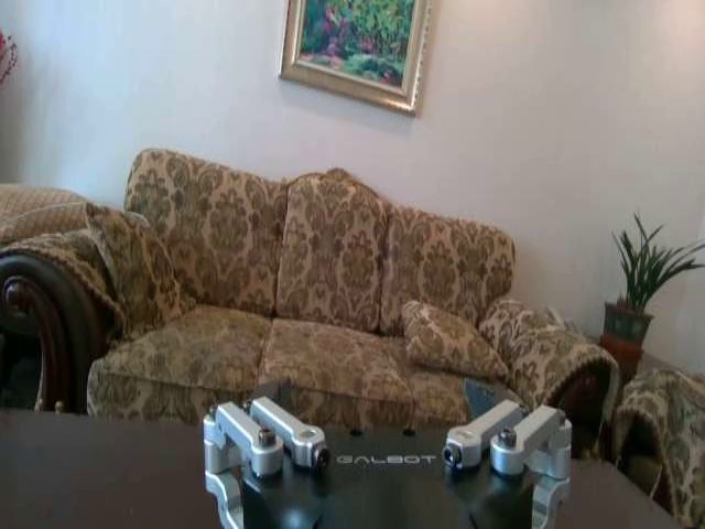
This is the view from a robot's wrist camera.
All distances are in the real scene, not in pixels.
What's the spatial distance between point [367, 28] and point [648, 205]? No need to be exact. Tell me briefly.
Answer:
Roughly 2.2 m in a straight line.
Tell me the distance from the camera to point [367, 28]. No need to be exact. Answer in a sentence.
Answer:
The depth is 2.1 m.
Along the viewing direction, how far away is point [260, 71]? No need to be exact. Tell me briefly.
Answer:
2.0 m or so.
